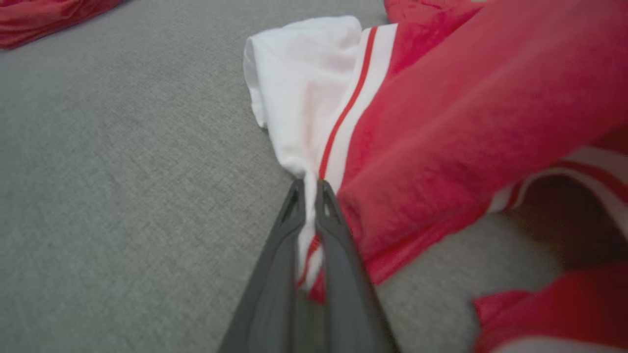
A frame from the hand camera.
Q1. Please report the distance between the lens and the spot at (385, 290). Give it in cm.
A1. 8.0 cm.

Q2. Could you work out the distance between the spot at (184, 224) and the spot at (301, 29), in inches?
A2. Around 4.4 in, point to point.

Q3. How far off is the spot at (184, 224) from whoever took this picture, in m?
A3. 0.097 m, roughly.

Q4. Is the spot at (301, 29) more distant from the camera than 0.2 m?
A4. Nope

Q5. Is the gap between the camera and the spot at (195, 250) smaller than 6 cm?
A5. Nope

